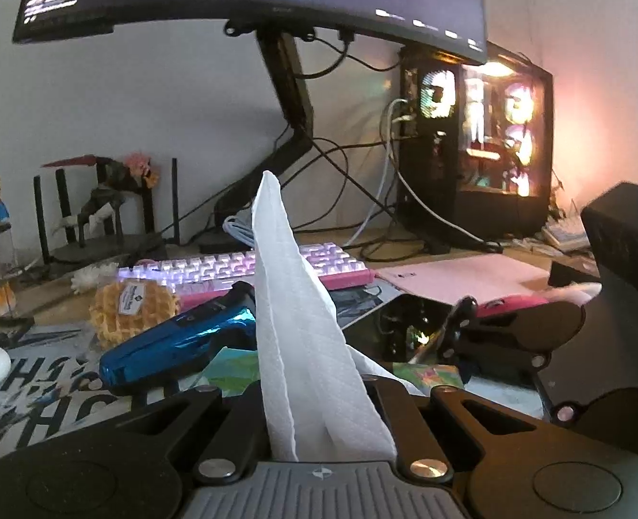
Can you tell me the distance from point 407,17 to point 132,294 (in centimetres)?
44.4

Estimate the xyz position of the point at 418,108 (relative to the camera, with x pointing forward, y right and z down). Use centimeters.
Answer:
(70.9, 21.4, -33.2)

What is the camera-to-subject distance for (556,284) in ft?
1.436

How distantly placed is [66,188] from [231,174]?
32.6cm

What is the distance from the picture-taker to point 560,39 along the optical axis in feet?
2.681

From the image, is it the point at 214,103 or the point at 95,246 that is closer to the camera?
the point at 95,246

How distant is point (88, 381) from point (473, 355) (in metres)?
0.277

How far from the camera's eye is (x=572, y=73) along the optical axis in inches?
32.28

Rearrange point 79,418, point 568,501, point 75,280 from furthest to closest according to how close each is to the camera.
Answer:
point 75,280
point 79,418
point 568,501

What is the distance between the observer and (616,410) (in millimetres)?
90

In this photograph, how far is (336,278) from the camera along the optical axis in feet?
1.386

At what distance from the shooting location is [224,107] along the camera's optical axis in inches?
24.34

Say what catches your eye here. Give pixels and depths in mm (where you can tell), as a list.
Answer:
- wrapped waffle (133, 311): 282 mm
- pink lit keyboard (247, 268)
- white tissue (296, 325): 82 mm
- lit computer case (482, 143): 673 mm

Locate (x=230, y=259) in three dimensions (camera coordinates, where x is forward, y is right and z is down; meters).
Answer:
(0.448, -0.113, 0.000)

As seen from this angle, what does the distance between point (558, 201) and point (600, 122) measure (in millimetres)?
308

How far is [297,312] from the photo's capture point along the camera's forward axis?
3.31 inches

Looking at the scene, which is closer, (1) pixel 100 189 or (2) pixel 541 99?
(1) pixel 100 189

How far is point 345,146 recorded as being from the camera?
0.681 meters
